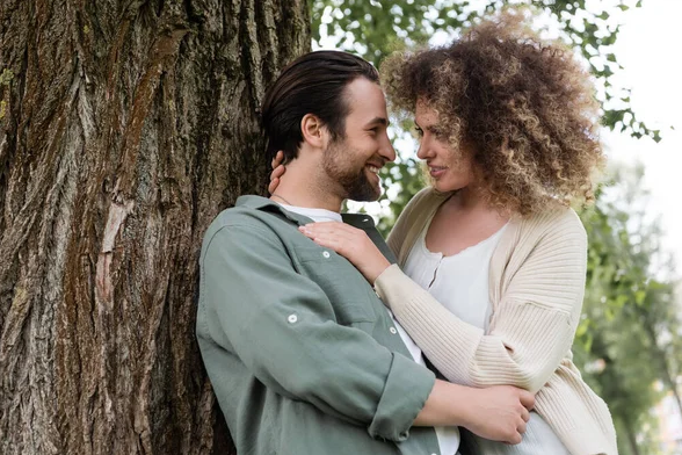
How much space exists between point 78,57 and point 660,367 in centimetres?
2379

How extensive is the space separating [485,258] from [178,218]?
103 cm

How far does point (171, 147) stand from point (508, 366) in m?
1.27

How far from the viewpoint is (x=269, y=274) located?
2108mm

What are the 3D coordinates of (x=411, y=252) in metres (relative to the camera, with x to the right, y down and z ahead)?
(0.26, 0.09, 2.92)

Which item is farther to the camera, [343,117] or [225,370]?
[343,117]

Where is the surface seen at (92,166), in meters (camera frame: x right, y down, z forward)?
(-0.77, -0.19, 2.41)

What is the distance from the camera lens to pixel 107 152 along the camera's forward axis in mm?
2426

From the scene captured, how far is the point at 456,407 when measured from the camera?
7.03ft

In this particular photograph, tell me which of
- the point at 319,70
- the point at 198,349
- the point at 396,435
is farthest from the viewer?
the point at 319,70

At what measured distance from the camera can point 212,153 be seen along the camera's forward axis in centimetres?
268

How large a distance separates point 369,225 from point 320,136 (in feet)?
1.23

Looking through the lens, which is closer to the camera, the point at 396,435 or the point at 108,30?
the point at 396,435

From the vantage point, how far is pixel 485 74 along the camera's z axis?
2749 millimetres

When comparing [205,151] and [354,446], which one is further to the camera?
[205,151]

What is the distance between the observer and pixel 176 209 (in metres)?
2.51

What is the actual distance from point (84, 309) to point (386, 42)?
3403 millimetres

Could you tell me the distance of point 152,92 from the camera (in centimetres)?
253

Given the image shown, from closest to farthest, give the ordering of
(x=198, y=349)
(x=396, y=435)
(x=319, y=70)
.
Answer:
(x=396, y=435), (x=198, y=349), (x=319, y=70)

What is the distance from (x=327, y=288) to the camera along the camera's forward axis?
2.30 m

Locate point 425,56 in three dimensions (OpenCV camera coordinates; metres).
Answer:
(0.31, -0.64, 2.91)

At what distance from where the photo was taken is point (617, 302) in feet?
17.9

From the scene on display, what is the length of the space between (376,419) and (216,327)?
0.56 metres
